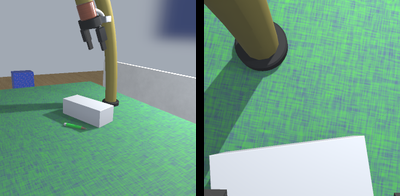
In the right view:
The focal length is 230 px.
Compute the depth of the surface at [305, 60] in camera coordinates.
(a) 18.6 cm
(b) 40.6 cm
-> (b) 40.6 cm
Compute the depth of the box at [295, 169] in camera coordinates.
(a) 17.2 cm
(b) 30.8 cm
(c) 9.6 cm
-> (b) 30.8 cm
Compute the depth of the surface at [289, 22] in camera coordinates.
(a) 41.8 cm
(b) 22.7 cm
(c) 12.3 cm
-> (a) 41.8 cm
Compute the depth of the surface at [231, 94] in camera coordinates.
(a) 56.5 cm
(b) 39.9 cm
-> (b) 39.9 cm
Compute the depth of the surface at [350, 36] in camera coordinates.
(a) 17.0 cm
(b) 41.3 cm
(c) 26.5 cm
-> (b) 41.3 cm
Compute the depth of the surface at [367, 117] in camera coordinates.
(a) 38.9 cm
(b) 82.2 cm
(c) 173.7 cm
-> (a) 38.9 cm
